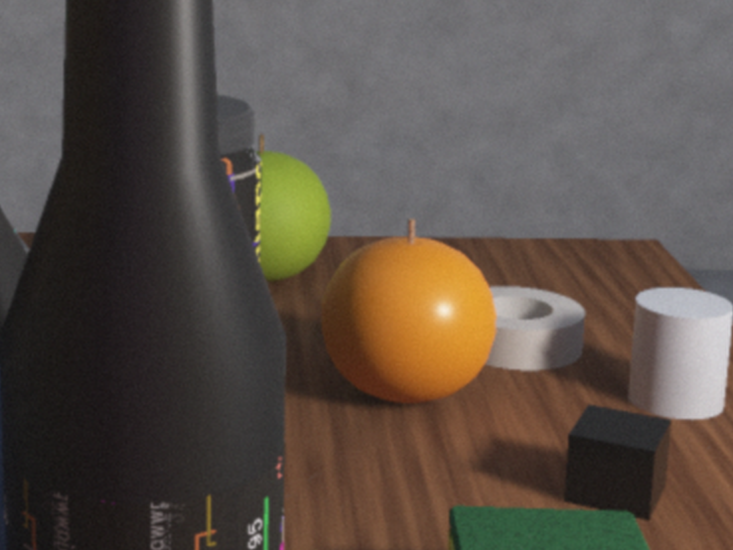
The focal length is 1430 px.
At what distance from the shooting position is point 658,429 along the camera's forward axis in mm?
540

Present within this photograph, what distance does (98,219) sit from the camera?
271 millimetres

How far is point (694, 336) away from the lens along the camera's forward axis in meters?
0.606

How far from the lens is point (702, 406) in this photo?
0.617m

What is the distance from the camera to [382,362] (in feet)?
1.931

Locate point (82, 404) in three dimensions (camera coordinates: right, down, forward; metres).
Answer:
(-0.054, 0.025, 0.271)

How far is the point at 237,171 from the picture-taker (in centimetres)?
51.3

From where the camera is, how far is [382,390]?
599mm

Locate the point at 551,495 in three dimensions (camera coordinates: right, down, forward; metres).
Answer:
(0.067, 0.081, 0.545)

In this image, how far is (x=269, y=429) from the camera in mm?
291

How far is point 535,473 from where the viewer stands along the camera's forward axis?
22.13 inches
